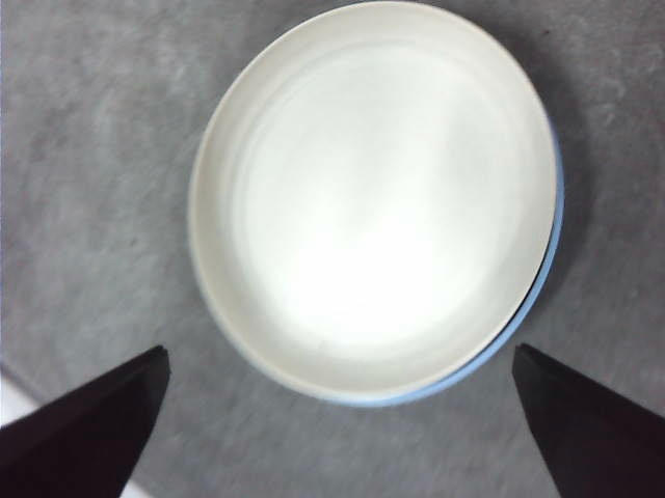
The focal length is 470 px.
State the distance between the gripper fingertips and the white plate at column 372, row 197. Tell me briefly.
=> The white plate at column 372, row 197 is located 15.6 centimetres from the end effector's fingertips.
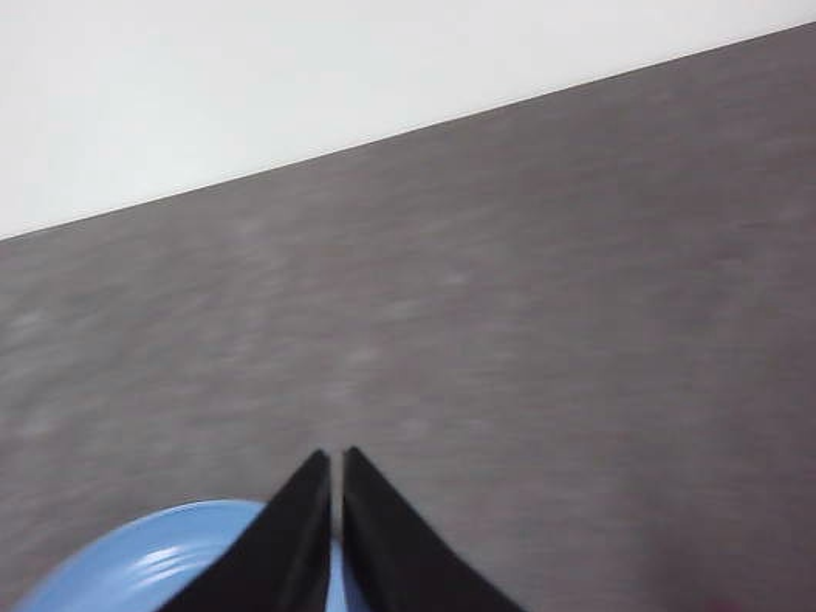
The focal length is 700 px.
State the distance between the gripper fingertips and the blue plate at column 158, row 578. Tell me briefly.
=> The blue plate at column 158, row 578 is located 27.5 centimetres from the end effector's fingertips.
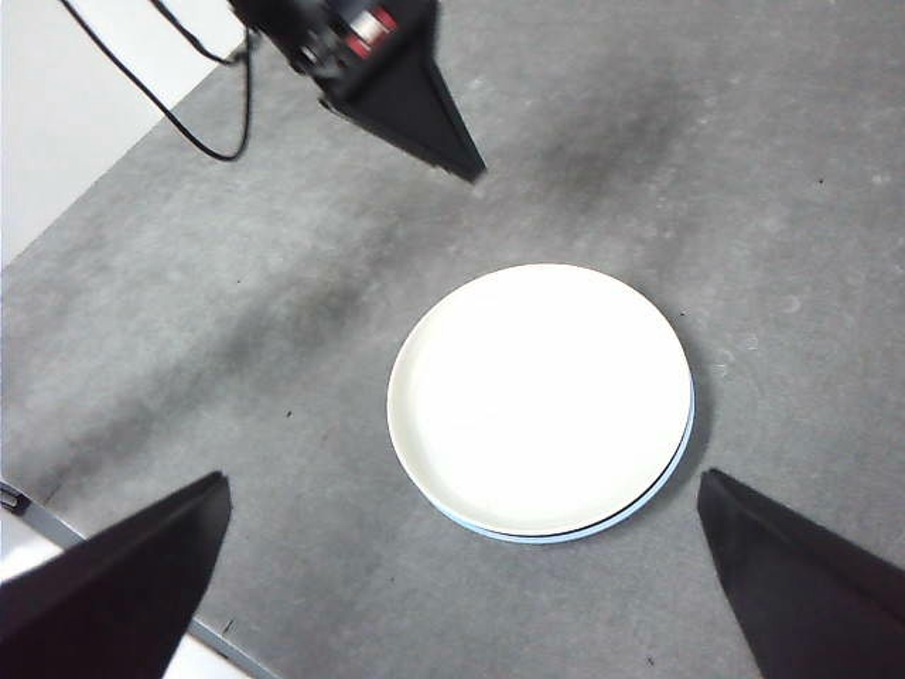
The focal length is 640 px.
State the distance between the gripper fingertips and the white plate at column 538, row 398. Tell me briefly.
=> The white plate at column 538, row 398 is located 33.3 centimetres from the end effector's fingertips.
